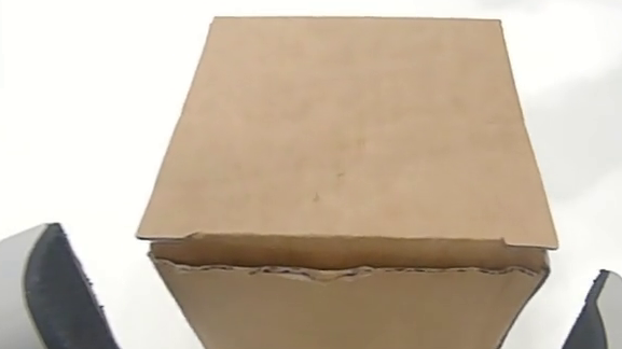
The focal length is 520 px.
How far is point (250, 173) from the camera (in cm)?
10.7
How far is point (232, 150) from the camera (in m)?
0.112
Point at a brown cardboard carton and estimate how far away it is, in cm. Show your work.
Pixel: (349, 221)
Edges: (150, 201), (548, 207)
Span in pixels = √((548 − 150)² + (207 − 201)²) = 398 px
Real span ≈ 7.7 cm
Distance from the camera = focal length × real span / span in pixels = 520 × 7.7 / 398 = 10.1 cm
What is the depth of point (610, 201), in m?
0.207
